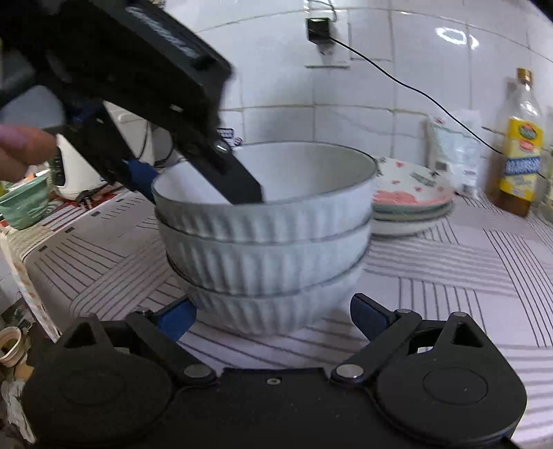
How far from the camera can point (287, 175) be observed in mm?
183

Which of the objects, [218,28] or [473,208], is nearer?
[473,208]

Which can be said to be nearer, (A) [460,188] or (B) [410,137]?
(A) [460,188]

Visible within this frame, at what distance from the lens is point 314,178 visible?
6.89 inches

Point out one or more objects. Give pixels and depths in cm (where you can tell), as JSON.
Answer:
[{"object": "green cup", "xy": [24, 204]}, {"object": "white rice cooker", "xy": [76, 169], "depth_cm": 36.3}]

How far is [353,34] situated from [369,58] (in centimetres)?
5.6

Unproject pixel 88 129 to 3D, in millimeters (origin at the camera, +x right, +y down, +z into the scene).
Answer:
(-111, -65, 116)

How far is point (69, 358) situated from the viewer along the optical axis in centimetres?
4.8

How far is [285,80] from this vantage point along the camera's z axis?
42.4 cm

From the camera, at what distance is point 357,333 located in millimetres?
142

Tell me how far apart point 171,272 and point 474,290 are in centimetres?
25.4

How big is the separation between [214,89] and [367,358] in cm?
10.0

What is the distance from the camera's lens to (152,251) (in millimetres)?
235

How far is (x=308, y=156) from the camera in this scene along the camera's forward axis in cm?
17.3

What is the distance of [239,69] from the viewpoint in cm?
44.3

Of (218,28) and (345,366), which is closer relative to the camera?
(345,366)

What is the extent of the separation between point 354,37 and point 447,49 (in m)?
0.174

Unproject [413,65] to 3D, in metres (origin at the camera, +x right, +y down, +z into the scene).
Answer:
(0.243, -0.298, 0.323)
